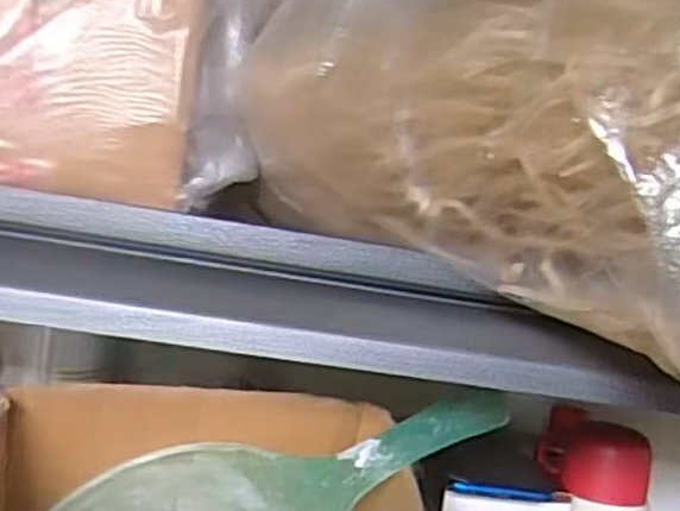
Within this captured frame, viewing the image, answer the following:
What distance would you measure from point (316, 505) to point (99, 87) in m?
0.242

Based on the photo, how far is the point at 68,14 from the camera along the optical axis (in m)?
0.453

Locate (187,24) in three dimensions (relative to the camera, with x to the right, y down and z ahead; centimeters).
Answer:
(-7.8, -12.0, 45.6)

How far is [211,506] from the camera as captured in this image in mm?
465

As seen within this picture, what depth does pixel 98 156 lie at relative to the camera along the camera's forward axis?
46.7 centimetres

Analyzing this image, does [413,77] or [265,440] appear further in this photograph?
[265,440]

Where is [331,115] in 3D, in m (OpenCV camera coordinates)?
(-0.003, -0.063, 0.389)

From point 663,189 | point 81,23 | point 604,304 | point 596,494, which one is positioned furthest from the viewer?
point 596,494

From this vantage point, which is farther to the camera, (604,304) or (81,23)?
(81,23)

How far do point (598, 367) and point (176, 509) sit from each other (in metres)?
0.243

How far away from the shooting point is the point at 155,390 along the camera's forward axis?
454 mm

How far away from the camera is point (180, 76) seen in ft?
1.500

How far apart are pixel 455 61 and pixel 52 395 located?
0.834ft

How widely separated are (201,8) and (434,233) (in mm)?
210

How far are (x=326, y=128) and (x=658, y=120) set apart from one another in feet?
0.534

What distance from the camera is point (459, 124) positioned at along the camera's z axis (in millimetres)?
339

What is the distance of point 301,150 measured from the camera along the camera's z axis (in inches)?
16.57

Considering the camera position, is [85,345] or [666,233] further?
[85,345]

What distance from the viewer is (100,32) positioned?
45.5 centimetres

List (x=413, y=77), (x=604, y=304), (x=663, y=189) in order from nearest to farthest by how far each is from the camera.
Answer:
1. (x=663, y=189)
2. (x=604, y=304)
3. (x=413, y=77)

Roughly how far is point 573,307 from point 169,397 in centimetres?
23.2

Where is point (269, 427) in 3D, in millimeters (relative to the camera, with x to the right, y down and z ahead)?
(-38, 96, 471)

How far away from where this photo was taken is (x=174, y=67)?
1.495ft
